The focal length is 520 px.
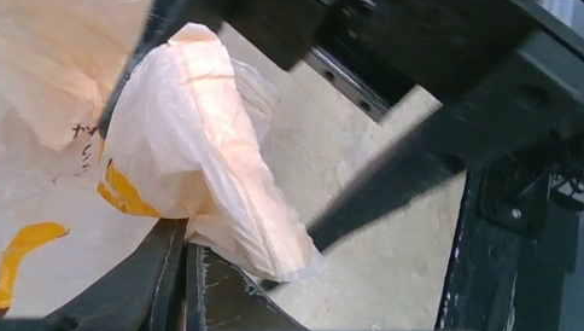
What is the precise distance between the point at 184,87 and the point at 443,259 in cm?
46.9

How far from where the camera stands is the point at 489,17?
0.491ft

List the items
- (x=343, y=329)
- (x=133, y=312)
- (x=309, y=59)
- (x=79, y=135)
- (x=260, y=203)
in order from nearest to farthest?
(x=133, y=312), (x=260, y=203), (x=309, y=59), (x=79, y=135), (x=343, y=329)

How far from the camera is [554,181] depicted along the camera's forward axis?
0.582 m

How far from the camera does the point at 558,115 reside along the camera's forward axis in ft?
0.470

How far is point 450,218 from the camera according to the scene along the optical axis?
54.3 cm

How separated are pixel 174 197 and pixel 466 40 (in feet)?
0.330

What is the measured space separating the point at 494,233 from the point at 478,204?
0.102 feet

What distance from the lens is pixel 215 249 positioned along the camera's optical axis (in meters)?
0.107

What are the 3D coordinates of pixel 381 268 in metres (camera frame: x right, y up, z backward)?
(0.080, -0.094, -0.500)

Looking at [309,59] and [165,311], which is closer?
[165,311]

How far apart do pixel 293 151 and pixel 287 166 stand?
16mm

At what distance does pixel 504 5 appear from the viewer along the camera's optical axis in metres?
0.145

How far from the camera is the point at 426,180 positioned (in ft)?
0.556

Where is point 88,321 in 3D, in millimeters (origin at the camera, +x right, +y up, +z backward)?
(-28, -22, -70)

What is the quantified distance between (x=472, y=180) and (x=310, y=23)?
41.1 centimetres

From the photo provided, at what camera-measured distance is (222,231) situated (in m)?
0.105

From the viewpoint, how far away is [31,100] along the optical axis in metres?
0.240

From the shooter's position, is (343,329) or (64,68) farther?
(343,329)

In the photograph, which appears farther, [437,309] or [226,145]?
[437,309]

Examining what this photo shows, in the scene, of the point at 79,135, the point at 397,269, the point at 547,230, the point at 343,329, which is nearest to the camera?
the point at 79,135

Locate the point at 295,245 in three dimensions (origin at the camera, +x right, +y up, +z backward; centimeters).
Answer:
(0.0, -1.5, -9.7)

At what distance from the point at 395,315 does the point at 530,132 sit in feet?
1.206
